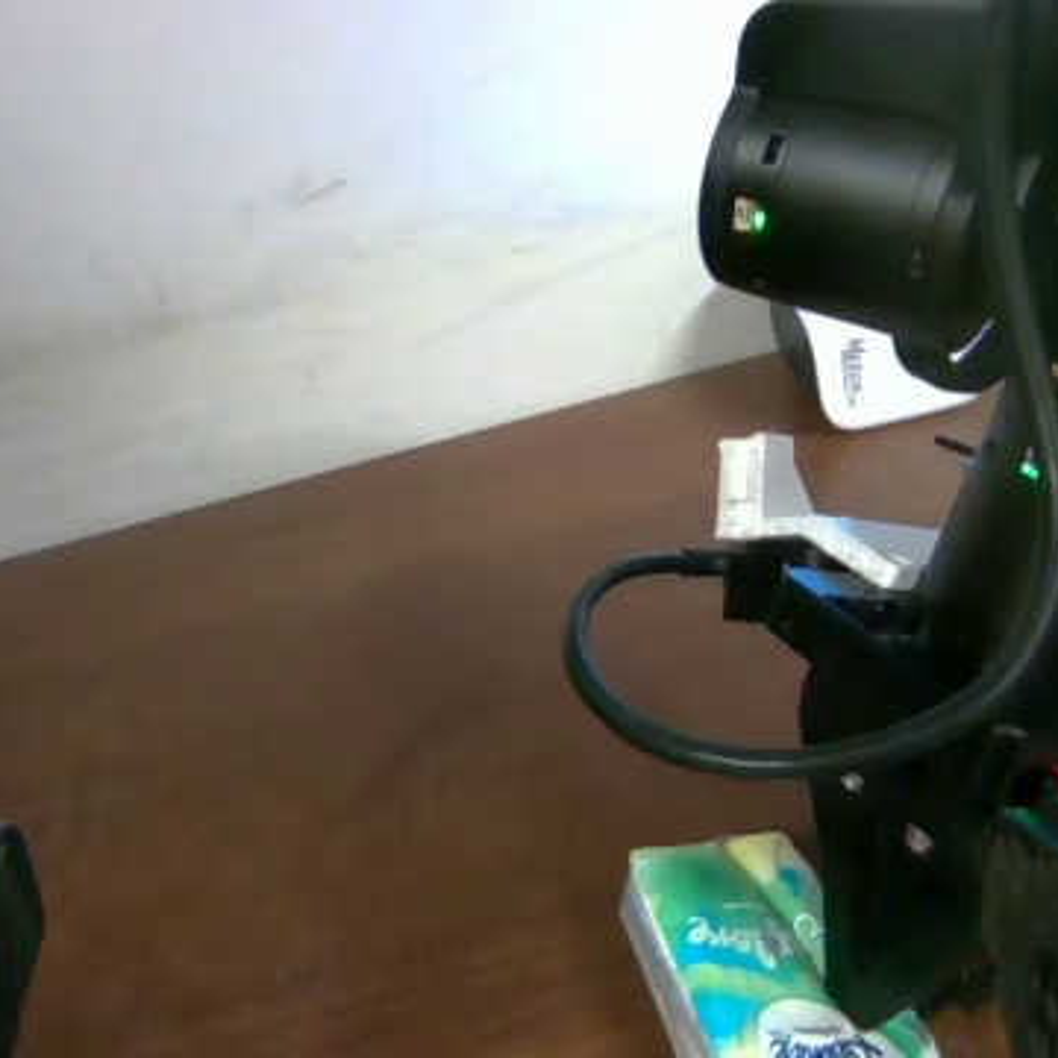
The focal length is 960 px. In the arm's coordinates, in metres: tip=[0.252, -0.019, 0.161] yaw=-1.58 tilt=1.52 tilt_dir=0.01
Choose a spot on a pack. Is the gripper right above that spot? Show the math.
Pack: pixel (745, 938)
Spot straight below the gripper: below the picture
Offset right in the picture ≈ 0.027 m
Offset up in the picture ≈ 0.094 m
Picture right, in the arm's axes = (cos(yaw), sin(yaw)) = (cos(-1.58), sin(-1.58)) = (-0.009, -1.000)
Picture up, in the arm's axes = (-sin(yaw), cos(yaw)) = (1.000, -0.009)
Move = offset right × picture right + offset up × picture up = 0.027 × (-0.009, -1.000) + 0.094 × (1.000, -0.009) = (0.094, -0.028) m
New position = tip + move = (0.252, -0.019) + (0.094, -0.028) = (0.346, -0.047) m
Distance to move = √(0.094² + (-0.028)²) = 0.098 m
Lined up (within 0.02 m)? 0.098 ≥ 0.02, so no
